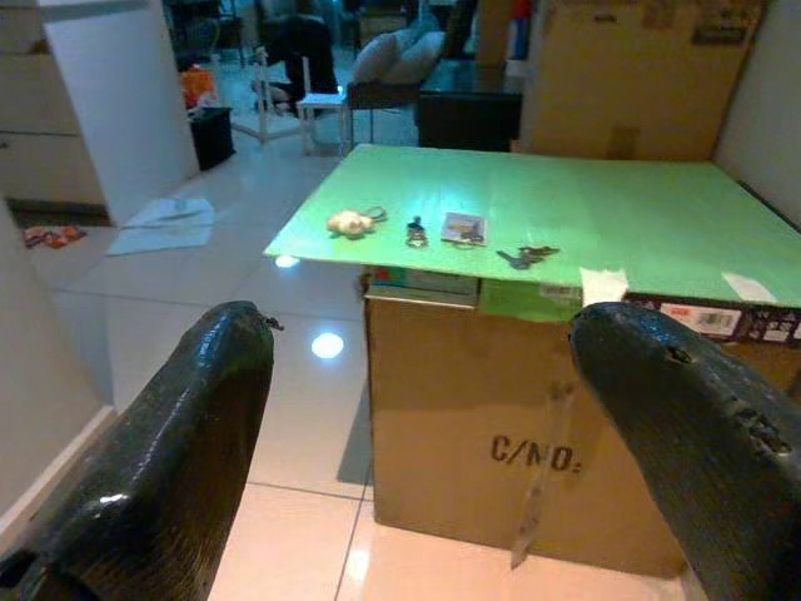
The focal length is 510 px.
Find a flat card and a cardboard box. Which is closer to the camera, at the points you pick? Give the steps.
Flat card: at (464, 228), depth: about 59.3 cm
Cardboard box: at (526, 438), depth: about 68.4 cm
Compare the depths: 59.3 < 68.4
Answer: flat card
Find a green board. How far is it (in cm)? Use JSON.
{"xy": [600, 213], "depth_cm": 64.5}
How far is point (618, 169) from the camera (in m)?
0.812
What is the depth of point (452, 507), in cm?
81.8
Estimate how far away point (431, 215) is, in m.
0.624
